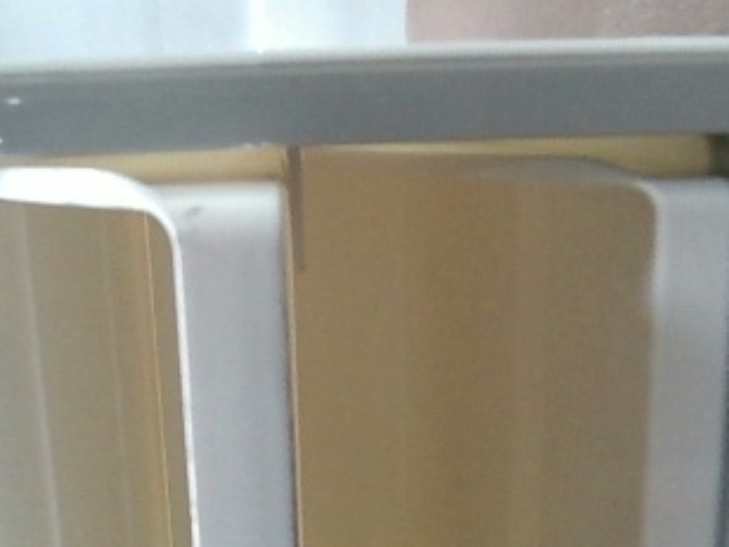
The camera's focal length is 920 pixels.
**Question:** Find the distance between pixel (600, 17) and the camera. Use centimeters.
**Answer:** 25.6cm

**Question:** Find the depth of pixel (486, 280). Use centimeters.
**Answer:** 28.3cm

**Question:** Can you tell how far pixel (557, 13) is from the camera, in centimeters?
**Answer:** 29.3cm

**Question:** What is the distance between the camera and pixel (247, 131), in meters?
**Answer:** 0.122m

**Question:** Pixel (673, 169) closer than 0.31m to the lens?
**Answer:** Yes

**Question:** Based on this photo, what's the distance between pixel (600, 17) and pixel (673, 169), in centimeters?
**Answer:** 13.1cm

